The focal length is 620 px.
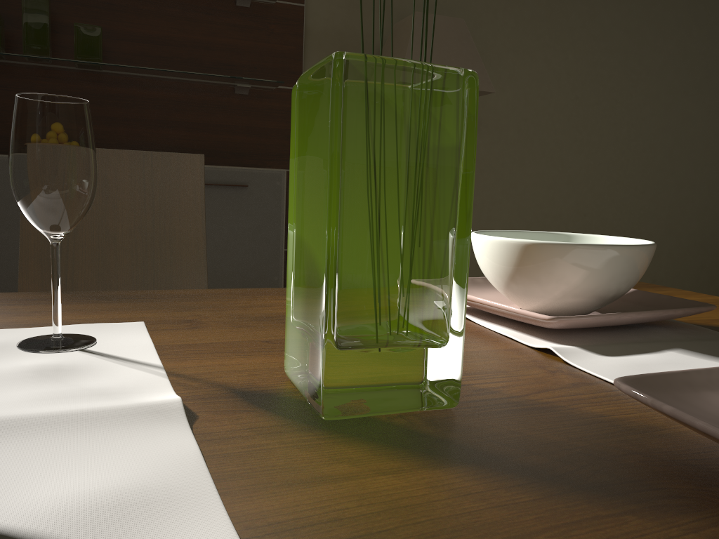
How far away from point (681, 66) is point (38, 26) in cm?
370

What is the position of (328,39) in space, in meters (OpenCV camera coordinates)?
(-0.16, -1.18, 3.18)

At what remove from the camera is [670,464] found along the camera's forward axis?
0.39 m

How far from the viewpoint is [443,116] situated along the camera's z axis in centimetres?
43

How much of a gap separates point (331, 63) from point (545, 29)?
3627mm

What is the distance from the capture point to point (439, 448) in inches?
15.7

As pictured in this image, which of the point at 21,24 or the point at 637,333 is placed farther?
the point at 21,24

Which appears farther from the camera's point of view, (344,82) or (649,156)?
(649,156)

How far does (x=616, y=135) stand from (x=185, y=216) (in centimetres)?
333

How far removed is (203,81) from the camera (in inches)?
113

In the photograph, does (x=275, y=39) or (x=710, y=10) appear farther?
(x=710, y=10)

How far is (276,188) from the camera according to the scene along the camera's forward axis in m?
2.80

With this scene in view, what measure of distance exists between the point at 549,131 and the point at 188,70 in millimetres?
2100

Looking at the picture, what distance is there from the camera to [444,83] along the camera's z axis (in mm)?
431

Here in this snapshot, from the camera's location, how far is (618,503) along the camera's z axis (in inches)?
13.2

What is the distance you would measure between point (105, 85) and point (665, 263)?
358 cm

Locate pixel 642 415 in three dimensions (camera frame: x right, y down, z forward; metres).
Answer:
(0.22, 0.11, 0.48)

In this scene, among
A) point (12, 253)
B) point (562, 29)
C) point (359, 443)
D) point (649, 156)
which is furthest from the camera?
point (649, 156)

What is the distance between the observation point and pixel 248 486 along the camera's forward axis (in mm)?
338

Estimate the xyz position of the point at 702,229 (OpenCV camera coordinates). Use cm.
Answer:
(235, -28, 426)

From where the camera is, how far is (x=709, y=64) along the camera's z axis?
13.4 feet

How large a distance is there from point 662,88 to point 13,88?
369cm

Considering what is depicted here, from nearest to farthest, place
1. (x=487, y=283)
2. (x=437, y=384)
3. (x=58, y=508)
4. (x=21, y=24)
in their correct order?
(x=58, y=508)
(x=437, y=384)
(x=487, y=283)
(x=21, y=24)
